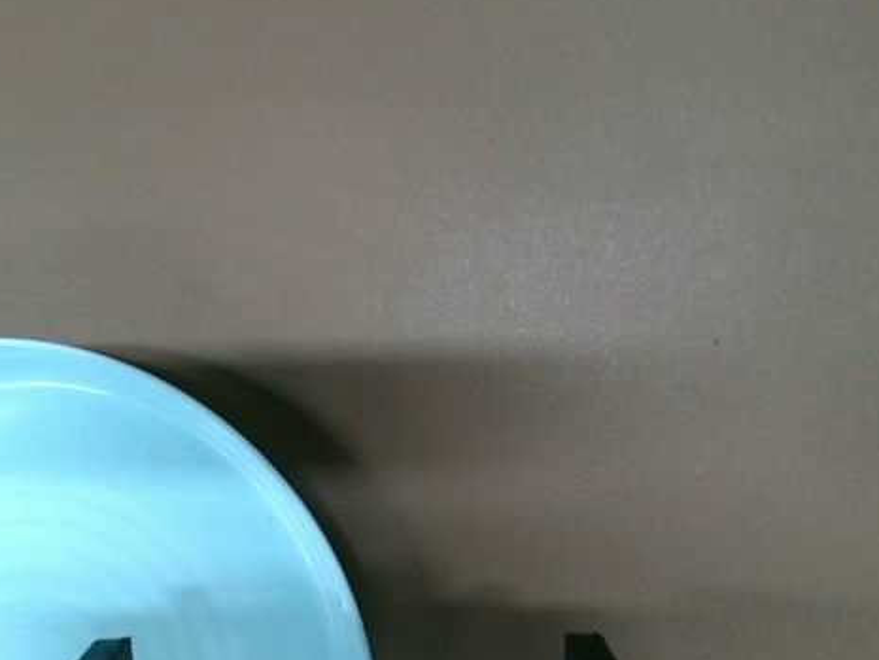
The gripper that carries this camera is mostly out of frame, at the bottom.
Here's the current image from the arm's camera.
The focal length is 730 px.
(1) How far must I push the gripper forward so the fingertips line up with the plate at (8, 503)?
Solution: ~0.033 meters
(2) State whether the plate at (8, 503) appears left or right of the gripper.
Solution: left
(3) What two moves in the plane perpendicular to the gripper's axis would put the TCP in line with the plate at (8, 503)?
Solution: left 0.092 meters and up 0.024 meters
